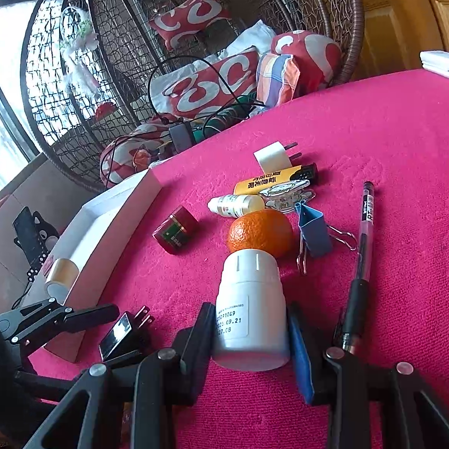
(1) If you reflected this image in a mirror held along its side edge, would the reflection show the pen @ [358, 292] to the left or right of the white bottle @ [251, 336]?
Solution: Left.
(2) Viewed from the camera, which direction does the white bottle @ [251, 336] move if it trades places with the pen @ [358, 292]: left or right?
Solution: Right.
